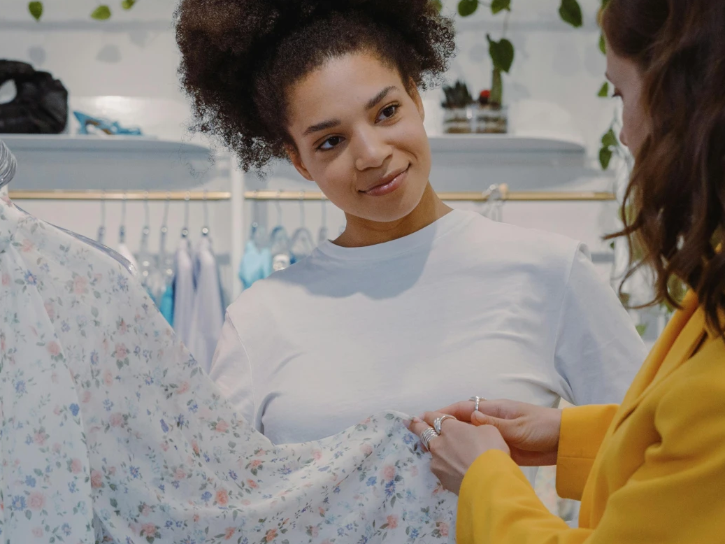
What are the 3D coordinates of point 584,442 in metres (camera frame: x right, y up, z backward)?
(0.26, -0.20, -1.52)

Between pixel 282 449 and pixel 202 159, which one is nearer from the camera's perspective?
pixel 282 449

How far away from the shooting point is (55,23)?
15.3 ft

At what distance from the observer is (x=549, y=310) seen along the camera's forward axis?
1680 millimetres

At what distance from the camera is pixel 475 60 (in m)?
4.69

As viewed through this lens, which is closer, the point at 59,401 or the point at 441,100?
the point at 59,401

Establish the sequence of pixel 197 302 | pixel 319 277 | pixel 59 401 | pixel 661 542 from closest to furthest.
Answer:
pixel 661 542 < pixel 59 401 < pixel 319 277 < pixel 197 302

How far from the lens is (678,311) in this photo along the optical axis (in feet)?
3.95

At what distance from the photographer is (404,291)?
171cm

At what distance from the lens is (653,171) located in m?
1.13

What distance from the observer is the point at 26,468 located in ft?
4.78

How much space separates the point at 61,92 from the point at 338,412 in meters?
2.96

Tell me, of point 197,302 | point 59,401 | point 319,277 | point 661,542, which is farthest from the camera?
point 197,302

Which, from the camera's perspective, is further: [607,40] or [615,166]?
[615,166]

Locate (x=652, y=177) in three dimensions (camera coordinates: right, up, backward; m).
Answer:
(0.25, 0.08, -1.13)

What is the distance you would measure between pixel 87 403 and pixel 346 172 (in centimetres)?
45

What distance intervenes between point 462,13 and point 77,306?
3.04 meters

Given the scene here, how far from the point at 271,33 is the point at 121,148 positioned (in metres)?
2.68

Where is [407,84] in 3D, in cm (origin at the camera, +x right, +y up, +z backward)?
(6, 26, -182)

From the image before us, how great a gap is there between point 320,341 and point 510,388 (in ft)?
0.86

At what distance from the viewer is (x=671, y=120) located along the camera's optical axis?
1.13 m

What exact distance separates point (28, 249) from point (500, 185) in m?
3.01

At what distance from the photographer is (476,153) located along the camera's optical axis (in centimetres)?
464
